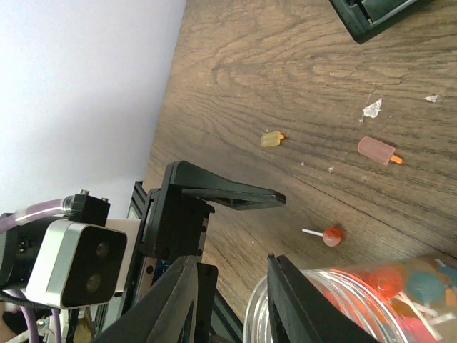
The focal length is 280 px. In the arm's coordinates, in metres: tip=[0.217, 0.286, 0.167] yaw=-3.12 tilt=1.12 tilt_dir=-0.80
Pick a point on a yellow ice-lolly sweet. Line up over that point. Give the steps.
Yellow ice-lolly sweet: at (270, 139)
Spot straight below the gripper: (424, 263)
Error right in the picture ~ -0.130 m
Error up in the picture ~ 0.129 m
Picture right, in the arm's axes = (cos(yaw), sin(yaw)) = (cos(-3.12), sin(-3.12)) = (-1.000, -0.022)
Picture up, in the arm's axes = (-sin(yaw), cos(yaw)) = (0.022, -1.000)
Move = error right * picture right + error up * picture up = -0.130 * (-1.000, -0.022) + 0.129 * (0.022, -1.000) = (0.133, -0.126) m
Goal = tip + move = (0.217, 0.286) + (0.133, -0.126) = (0.350, 0.160) m
Distance to move = sqrt(0.133**2 + (-0.126)**2) = 0.183 m
Lined up to begin with (within 0.02 m)? 0.183 >= 0.02, so no
